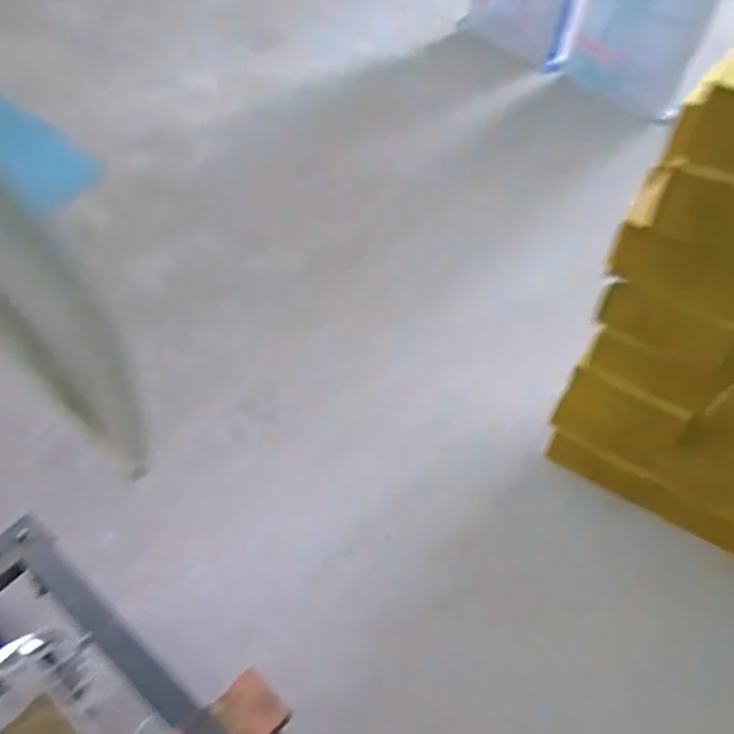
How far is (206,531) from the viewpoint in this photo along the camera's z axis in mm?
1451

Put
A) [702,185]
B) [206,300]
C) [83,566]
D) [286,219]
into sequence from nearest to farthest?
[702,185], [83,566], [206,300], [286,219]

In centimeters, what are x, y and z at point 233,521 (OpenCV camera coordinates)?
(-29.0, 33.6, 146.2)

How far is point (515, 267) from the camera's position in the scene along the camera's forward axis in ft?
8.158

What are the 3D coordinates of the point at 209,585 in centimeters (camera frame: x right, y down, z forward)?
(-32.1, 44.4, 135.8)

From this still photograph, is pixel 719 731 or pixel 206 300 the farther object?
pixel 206 300

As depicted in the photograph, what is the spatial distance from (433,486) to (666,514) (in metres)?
0.481

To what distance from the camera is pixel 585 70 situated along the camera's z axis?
92.40 inches

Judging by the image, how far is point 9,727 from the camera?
0.530m

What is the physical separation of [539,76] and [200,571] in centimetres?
218.6

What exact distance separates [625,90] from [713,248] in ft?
4.775

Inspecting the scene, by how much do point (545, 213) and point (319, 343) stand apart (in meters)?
0.991

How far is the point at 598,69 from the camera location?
2.298 metres

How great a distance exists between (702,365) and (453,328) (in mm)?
1317

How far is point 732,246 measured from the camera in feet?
3.417

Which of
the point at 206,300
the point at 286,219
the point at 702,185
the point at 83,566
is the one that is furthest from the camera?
the point at 286,219

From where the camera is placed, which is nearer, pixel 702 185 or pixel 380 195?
pixel 702 185

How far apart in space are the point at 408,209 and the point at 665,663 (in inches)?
65.71

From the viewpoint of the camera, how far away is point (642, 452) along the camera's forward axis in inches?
53.59

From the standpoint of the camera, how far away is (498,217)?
8.259ft

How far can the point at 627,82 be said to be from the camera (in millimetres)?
2259

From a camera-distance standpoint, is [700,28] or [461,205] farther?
[461,205]

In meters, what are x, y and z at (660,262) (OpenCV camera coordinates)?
(0.458, -0.164, 1.102)
